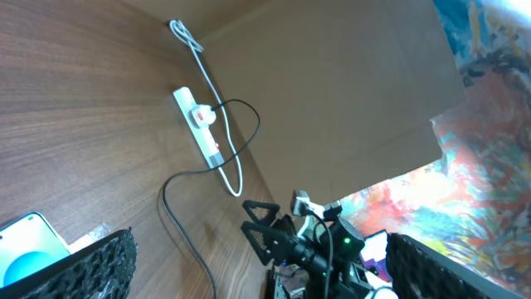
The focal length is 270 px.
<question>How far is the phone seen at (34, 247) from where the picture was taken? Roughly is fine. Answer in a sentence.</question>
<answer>Along the camera's viewing axis, the phone seen at (34, 247) is 224 mm out.</answer>
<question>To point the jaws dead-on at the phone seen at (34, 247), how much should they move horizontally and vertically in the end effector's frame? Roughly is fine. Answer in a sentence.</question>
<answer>To center the phone seen at (34, 247) on the tool axis, the gripper moves 194 mm left and 100 mm down.</answer>
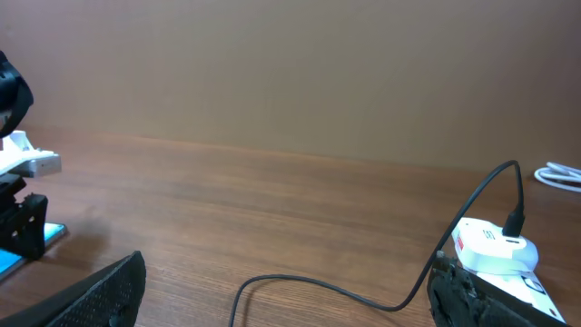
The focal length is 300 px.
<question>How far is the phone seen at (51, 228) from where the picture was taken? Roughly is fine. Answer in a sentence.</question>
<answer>Along the camera's viewing axis, the phone seen at (51, 228) is 392 mm out.</answer>
